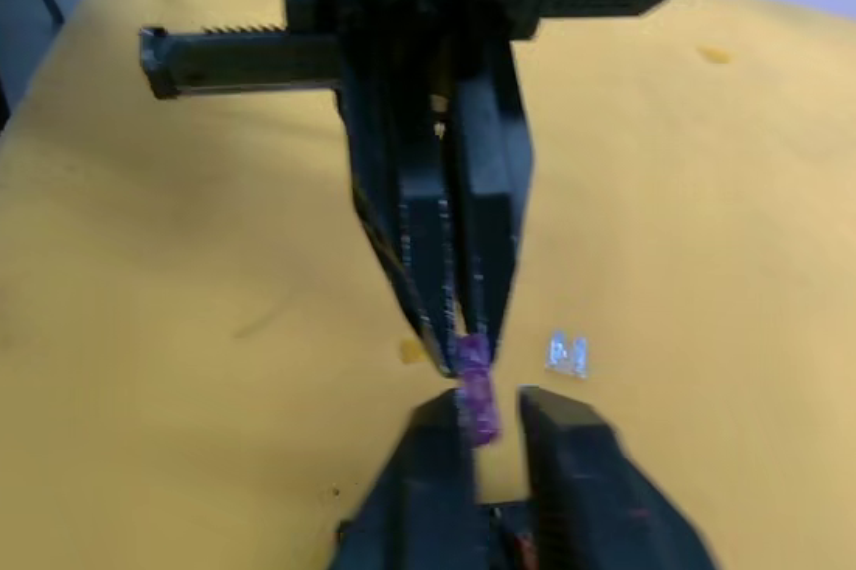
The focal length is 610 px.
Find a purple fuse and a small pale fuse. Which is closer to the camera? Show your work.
Purple fuse: at (477, 398), depth ≈ 9.4 cm
Small pale fuse: at (567, 351), depth ≈ 26.1 cm
Depths: 9.4 < 26.1
Closer to the camera: purple fuse
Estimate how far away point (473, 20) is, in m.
0.118
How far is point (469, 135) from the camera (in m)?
0.114
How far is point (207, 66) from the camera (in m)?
0.142
